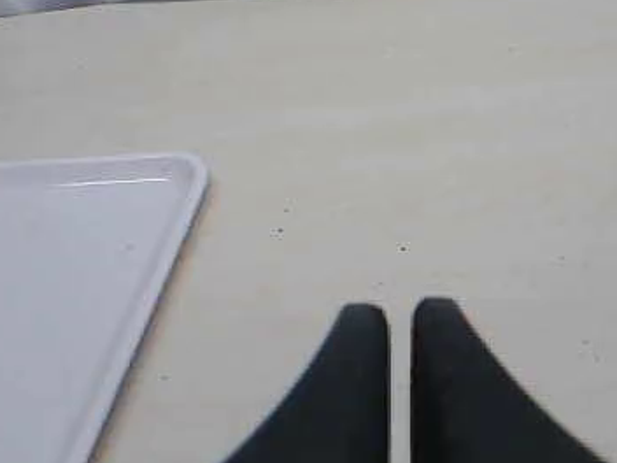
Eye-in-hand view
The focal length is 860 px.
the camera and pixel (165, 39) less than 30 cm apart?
no
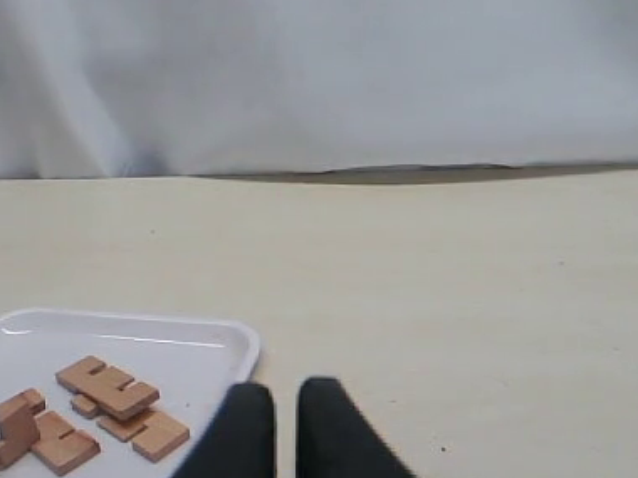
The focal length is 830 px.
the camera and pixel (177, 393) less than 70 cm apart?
yes
